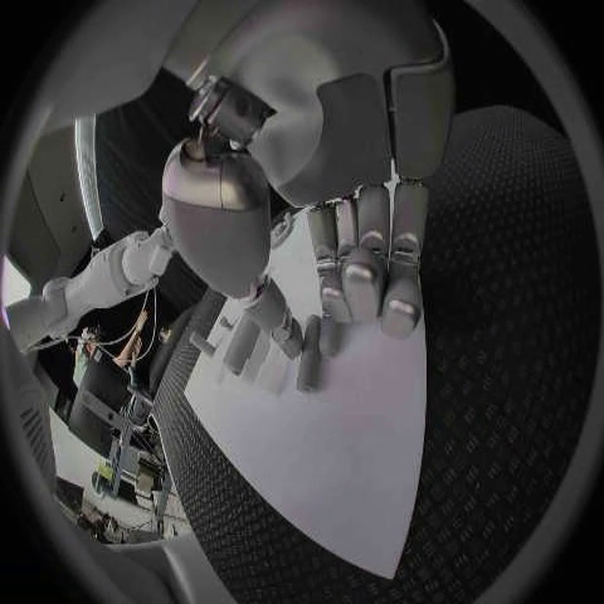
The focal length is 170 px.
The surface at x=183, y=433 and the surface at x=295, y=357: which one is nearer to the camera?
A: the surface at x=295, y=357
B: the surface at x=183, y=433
A
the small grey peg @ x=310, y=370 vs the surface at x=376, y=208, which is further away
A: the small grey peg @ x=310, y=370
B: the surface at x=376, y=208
A
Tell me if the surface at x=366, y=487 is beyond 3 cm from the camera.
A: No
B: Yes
B
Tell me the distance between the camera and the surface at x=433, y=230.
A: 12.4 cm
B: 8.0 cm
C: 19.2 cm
A
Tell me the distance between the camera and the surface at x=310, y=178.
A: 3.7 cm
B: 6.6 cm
B
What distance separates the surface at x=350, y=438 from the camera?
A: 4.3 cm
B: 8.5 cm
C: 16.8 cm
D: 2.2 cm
B
